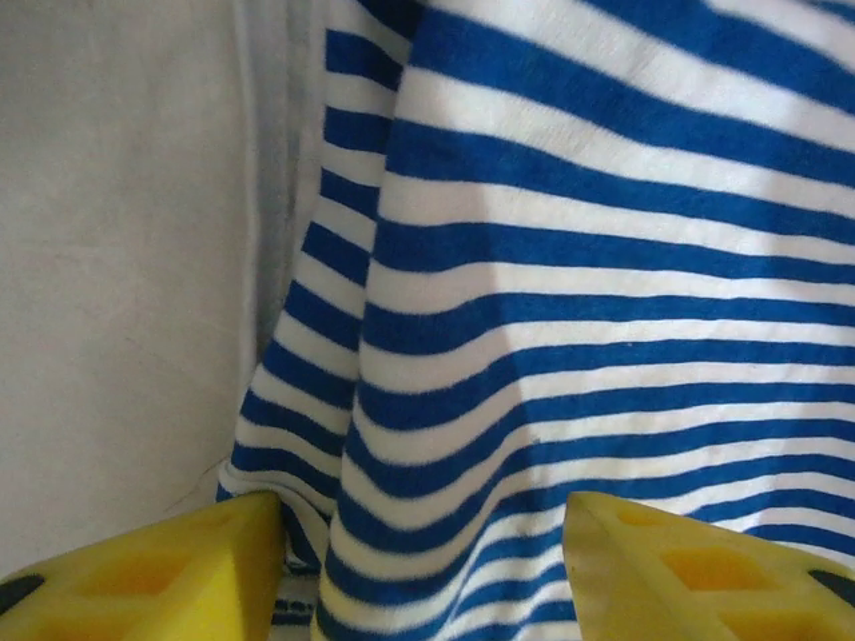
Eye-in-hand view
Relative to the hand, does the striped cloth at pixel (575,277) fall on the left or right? right
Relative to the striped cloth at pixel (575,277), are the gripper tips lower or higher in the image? lower
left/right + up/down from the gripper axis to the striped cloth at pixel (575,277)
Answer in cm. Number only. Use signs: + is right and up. 2.7, 3.9
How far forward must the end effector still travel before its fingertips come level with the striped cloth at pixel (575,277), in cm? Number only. 2.0
